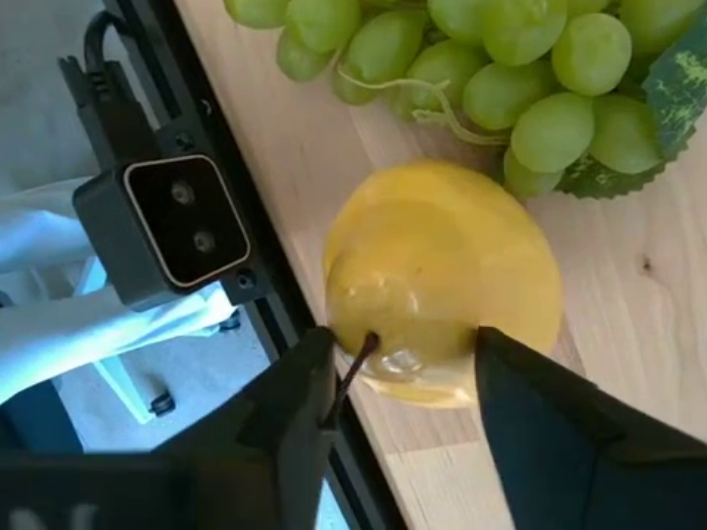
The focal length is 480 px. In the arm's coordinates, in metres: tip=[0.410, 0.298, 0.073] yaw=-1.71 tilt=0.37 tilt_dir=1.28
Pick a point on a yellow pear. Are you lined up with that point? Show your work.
Yellow pear: pixel (444, 277)
Spot straight below the gripper: (406, 344)
Error right in the image ≈ 0.006 m
Error up in the image ≈ 0.013 m
Image right, in the arm's axes = (cos(yaw), sin(yaw)) = (cos(-1.71), sin(-1.71)) = (-0.139, -0.990)
Image up, in the arm's axes = (-sin(yaw), cos(yaw)) = (0.990, -0.139)
Move = error right × image right + error up × image up = 0.006 × (-0.139, -0.990) + 0.013 × (0.990, -0.139) = (0.012, -0.008) m
New position = tip + move = (0.410, 0.298) + (0.012, -0.008) = (0.422, 0.290) m
Distance to move = √(0.012² + (-0.008)²) = 0.014 m
Lined up (within 0.02 m)? 0.014 < 0.02, so yes
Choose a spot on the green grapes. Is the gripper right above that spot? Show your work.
Green grapes: pixel (510, 74)
Spot straight below the gripper: (406, 344)
Error right in the image ≈ 0.016 m
Error up in the image ≈ 0.060 m
Image right, in the arm's axes = (cos(yaw), sin(yaw)) = (cos(-1.71), sin(-1.71)) = (-0.139, -0.990)
Image up, in the arm's axes = (-sin(yaw), cos(yaw)) = (0.990, -0.139)
Move = error right × image right + error up × image up = 0.016 × (-0.139, -0.990) + 0.060 × (0.990, -0.139) = (0.057, -0.024) m
New position = tip + move = (0.410, 0.298) + (0.057, -0.024) = (0.467, 0.274) m
Distance to move = √(0.057² + (-0.024)²) = 0.062 m
Lined up (within 0.02 m)? 0.062 ≥ 0.02, so no
